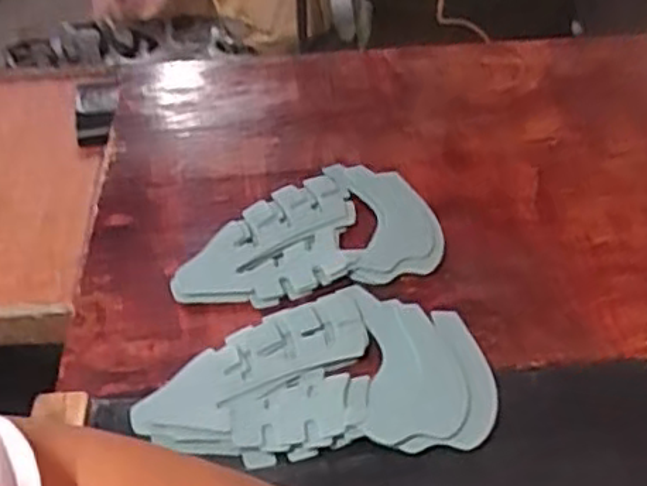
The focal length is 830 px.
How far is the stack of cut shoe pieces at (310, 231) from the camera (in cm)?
63.4
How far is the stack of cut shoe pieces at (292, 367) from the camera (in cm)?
53.9
